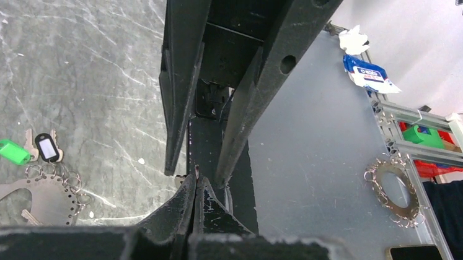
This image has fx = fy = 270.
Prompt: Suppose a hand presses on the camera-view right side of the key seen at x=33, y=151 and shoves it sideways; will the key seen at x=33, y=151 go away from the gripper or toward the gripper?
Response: Away from the gripper

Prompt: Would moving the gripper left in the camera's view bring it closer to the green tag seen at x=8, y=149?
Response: Yes

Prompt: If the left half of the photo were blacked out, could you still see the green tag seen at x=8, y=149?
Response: No

